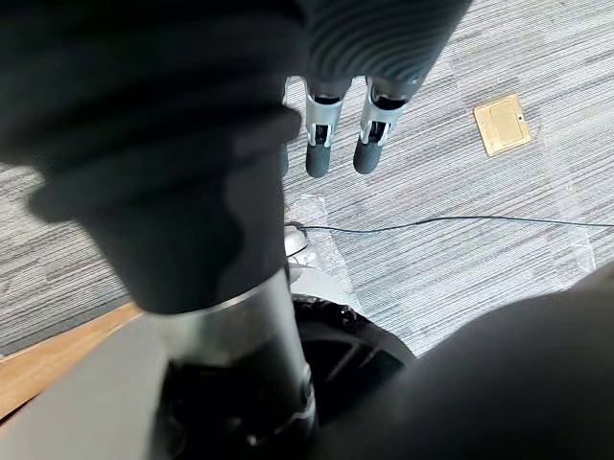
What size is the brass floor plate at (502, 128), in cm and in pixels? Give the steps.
Real size ≈ 12.0 cm
Endpoints: (493, 101), (510, 149)
Apparent size = √((510 - 493)² + (149 - 101)²) = 51 px
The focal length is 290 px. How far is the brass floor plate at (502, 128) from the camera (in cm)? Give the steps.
Depth = focal length × real size / apparent size = 290 × 12.0 / 51 = 68.2 cm
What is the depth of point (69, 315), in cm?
62.1
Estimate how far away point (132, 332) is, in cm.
9.9
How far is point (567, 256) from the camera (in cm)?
73.9
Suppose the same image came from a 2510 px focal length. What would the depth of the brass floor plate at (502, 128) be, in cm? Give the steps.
Depth = focal length × real size / apparent size = 2510 × 12.0 / 51 = 590.6 cm
